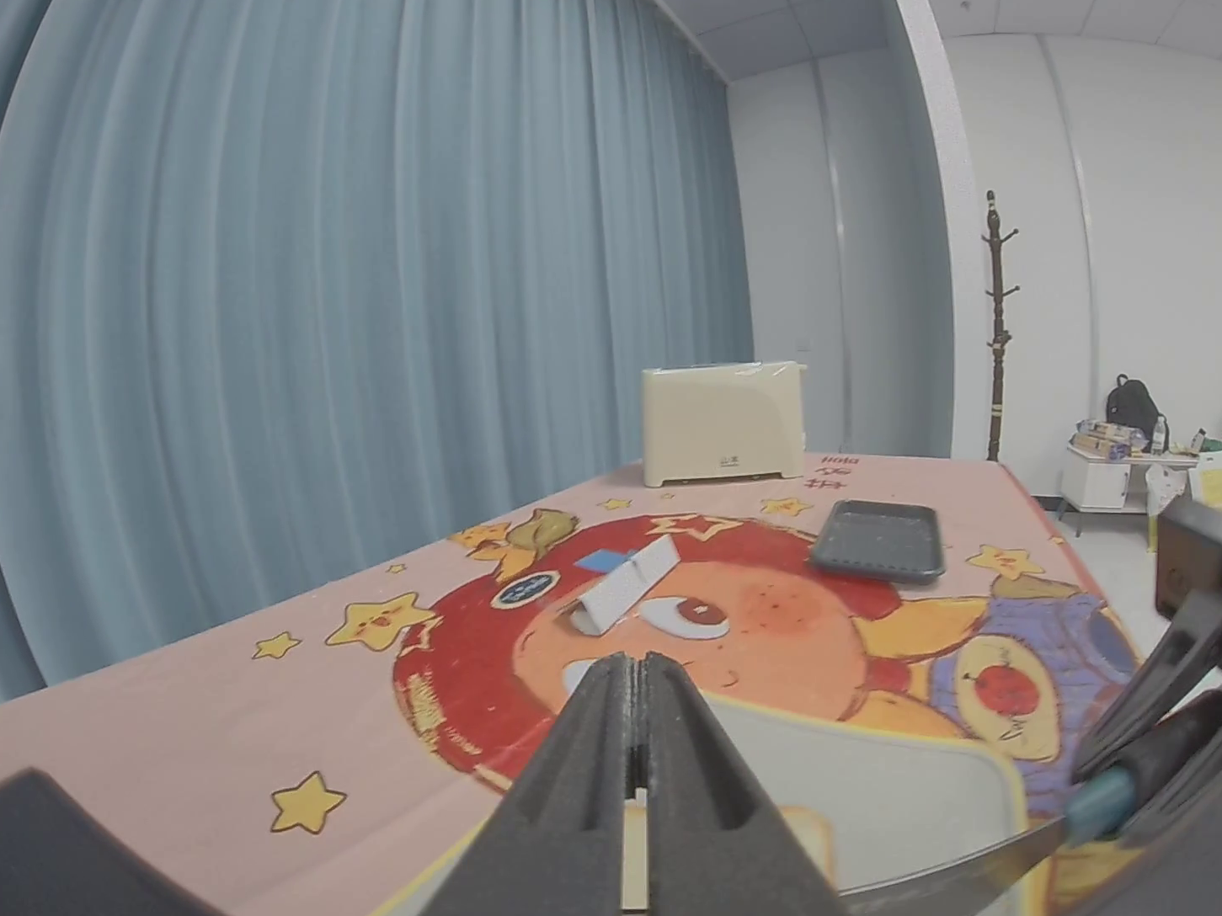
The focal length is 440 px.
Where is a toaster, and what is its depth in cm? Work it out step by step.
Position in the image: (715, 420)
Opposite edges: (642, 429), (803, 417)
Size in pixels = sqrt((803 - 642)^2 + (429 - 417)^2) = 161 px
Physical size: about 22.2 cm
Depth = focal length * physical size / size in pixels = 440 * 22.2 / 161 = 60.7 cm
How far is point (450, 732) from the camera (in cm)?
18.8
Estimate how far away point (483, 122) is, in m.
1.012
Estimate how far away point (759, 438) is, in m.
0.575
